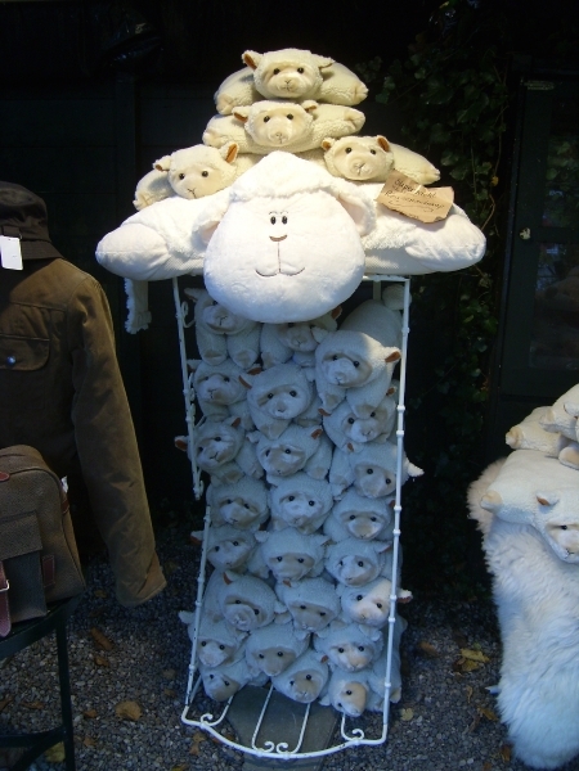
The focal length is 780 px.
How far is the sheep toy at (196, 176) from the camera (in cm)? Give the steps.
Edges: (135, 192), (260, 157)
Real size ≈ 30.5 cm
Size in the image = √((260 - 135)² + (192 - 157)²) = 130 px
Depth = focal length · real size / size in the image = 780 · 30.5 / 130 = 183.0 cm
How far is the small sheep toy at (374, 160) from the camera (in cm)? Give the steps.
Edges: (324, 164), (438, 170)
Real size ≈ 26.7 cm
Size in the image = √((438 - 324)² + (170 - 164)²) = 114 px
Depth = focal length · real size / size in the image = 780 · 26.7 / 114 = 182.7 cm
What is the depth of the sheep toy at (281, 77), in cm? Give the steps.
Edges: (214, 96), (365, 85)
Real size ≈ 35.6 cm
Size in the image = √((365 - 214)² + (96 - 85)²) = 151 px
Depth = focal length · real size / size in the image = 780 · 35.6 / 151 = 183.9 cm
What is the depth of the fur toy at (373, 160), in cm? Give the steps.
Edges: (324, 163), (438, 169)
Real size ≈ 26.7 cm
Size in the image = √((438 - 324)² + (169 - 163)²) = 114 px
Depth = focal length · real size / size in the image = 780 · 26.7 / 114 = 182.7 cm
